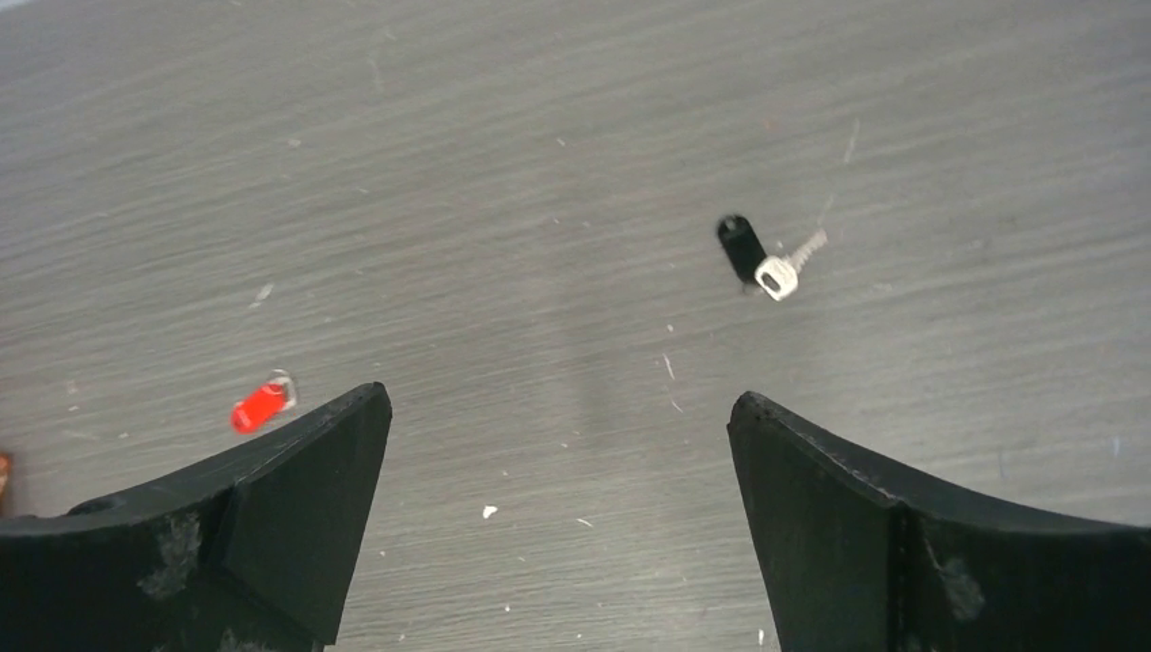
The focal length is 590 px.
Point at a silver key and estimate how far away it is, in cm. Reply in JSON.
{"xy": [777, 272], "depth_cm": 37.2}
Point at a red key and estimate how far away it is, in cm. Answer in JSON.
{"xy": [273, 400], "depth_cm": 43.1}
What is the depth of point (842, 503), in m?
0.090
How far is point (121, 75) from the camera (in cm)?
50.6
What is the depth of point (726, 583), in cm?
35.7
